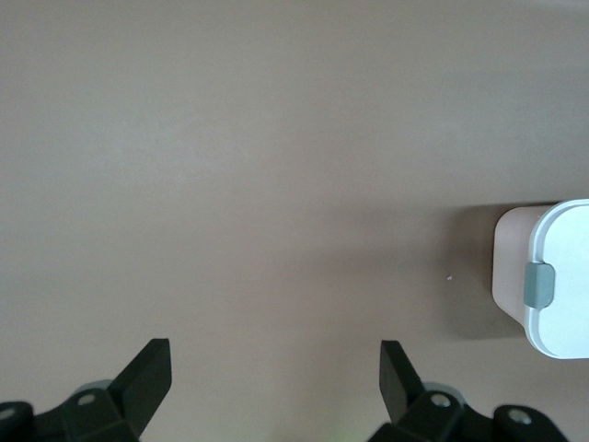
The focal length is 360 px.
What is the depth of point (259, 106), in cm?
59.9
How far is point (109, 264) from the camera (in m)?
0.63
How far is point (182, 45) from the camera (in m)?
0.58
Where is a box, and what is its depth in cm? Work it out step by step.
Location: (552, 276)
Edge pixels: (540, 206), (540, 351)
Size in pixels = 351 - 206 = 145 px
Actual size: about 21.6 cm
Depth = focal length * actual size / size in pixels = 360 * 21.6 / 145 = 53.6 cm
